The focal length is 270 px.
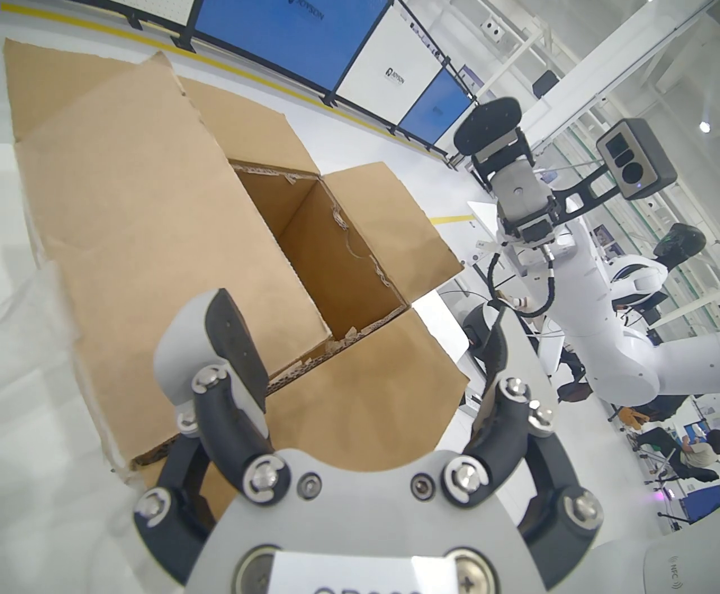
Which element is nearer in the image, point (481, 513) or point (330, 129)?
point (481, 513)

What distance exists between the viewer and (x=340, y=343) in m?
0.261

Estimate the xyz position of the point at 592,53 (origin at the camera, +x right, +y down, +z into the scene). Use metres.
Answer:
(3.758, -4.085, 3.952)

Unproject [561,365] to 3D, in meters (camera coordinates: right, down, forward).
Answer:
(1.769, 0.622, 2.387)

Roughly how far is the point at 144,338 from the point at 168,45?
2.481 meters

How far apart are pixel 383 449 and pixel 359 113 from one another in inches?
154.49

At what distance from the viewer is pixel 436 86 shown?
11.374ft

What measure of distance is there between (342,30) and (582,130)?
532.6 centimetres

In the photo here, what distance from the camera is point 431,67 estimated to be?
311.5 cm

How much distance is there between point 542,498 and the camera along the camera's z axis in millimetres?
68

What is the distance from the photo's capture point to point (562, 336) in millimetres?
1687

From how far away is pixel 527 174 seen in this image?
0.252 meters

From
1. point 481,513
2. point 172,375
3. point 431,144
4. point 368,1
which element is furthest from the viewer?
point 431,144

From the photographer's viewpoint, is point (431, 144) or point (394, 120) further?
point (431, 144)

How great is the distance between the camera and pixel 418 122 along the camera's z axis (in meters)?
3.966

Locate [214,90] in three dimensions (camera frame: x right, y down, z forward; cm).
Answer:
(-19.1, -26.0, 32.1)

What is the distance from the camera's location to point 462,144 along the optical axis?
0.250m

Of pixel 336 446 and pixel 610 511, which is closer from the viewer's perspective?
pixel 336 446

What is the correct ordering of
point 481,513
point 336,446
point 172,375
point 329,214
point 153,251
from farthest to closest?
point 329,214, point 336,446, point 153,251, point 172,375, point 481,513

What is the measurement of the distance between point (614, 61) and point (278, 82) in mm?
5594

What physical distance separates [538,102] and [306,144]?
4816 millimetres

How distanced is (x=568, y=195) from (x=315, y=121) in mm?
2669

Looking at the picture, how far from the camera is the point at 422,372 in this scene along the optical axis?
29.1cm
